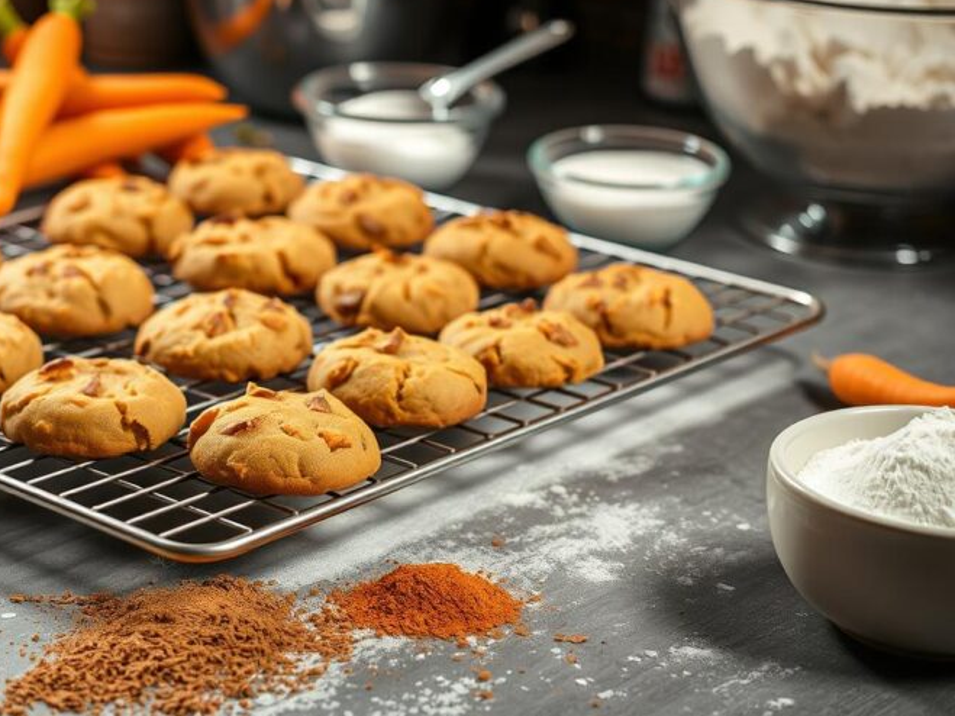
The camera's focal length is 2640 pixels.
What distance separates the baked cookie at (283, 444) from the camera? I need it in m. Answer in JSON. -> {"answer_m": 0.858}
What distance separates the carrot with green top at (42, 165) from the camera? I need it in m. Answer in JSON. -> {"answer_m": 1.149}
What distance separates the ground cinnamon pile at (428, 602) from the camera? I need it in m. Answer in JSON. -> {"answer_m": 0.826}
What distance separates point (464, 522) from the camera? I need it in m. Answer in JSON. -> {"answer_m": 0.876}
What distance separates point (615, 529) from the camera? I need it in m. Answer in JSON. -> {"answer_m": 0.872}
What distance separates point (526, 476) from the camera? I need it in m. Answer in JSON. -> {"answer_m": 0.904}
